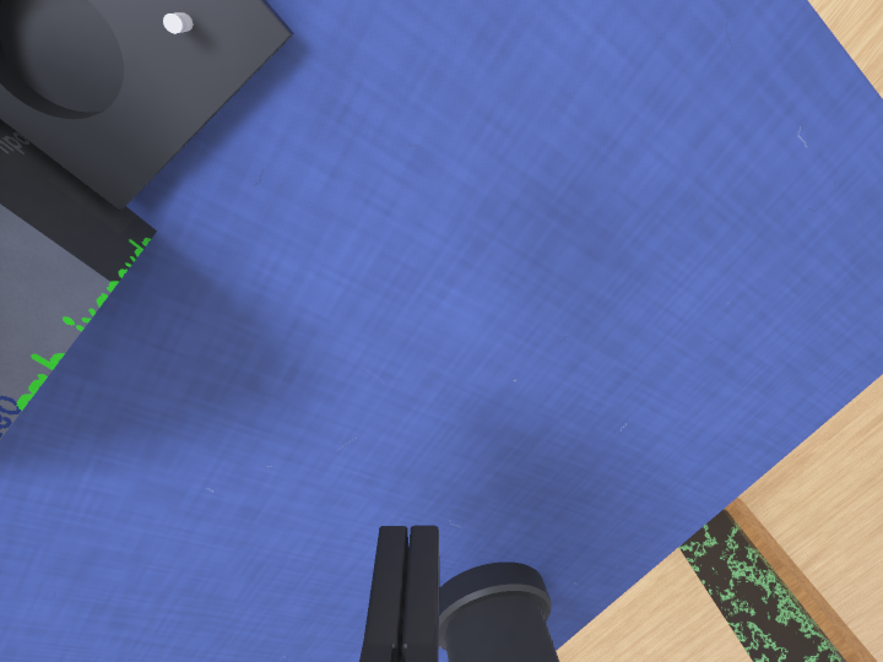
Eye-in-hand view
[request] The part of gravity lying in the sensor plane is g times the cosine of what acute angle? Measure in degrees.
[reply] 56 degrees
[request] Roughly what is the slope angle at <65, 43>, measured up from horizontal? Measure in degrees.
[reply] 0 degrees
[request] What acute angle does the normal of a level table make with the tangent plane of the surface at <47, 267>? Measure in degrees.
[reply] 0 degrees
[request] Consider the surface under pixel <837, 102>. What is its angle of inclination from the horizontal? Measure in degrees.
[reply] 0 degrees
